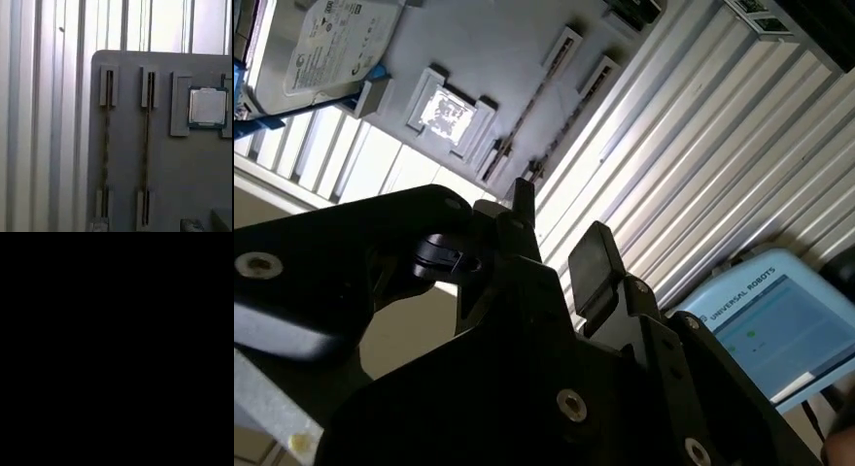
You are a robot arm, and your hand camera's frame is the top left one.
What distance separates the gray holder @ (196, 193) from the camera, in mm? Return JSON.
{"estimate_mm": 369}
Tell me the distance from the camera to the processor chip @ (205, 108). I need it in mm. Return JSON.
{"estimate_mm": 352}
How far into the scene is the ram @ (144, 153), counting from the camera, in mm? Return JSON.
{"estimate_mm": 363}
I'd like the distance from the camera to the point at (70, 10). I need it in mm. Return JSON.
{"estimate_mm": 359}
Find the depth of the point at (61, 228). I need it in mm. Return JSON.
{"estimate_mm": 373}
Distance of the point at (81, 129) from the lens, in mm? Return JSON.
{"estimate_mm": 367}
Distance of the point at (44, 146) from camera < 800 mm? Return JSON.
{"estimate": true}
